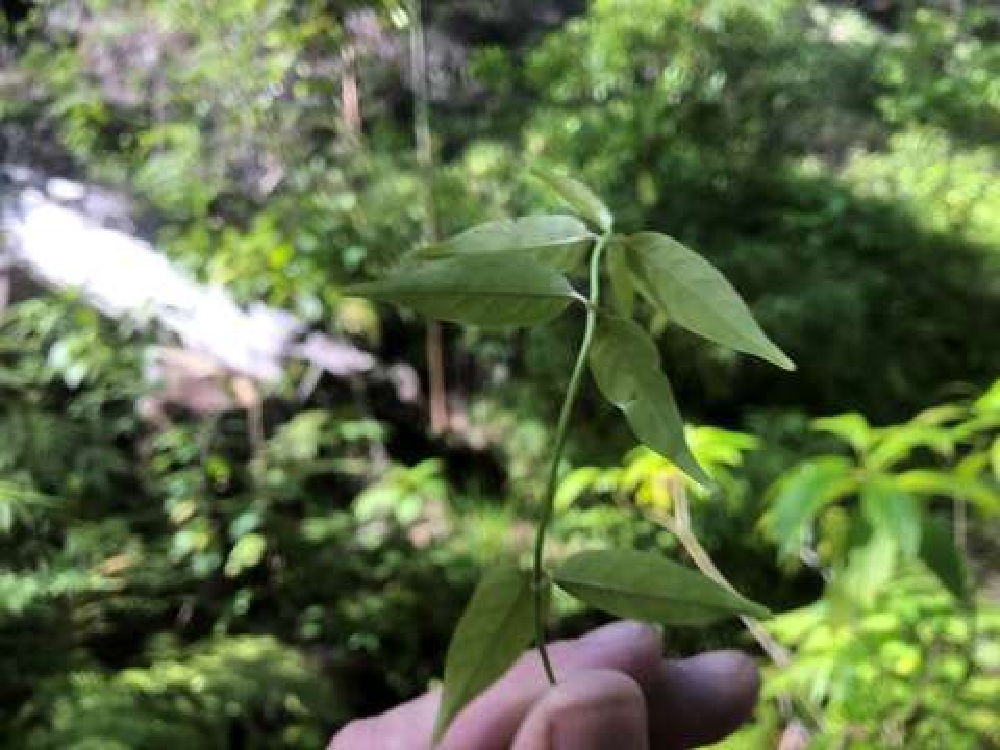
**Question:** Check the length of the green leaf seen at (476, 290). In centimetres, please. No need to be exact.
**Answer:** 4 cm.

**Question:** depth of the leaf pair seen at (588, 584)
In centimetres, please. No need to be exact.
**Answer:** 23 cm.

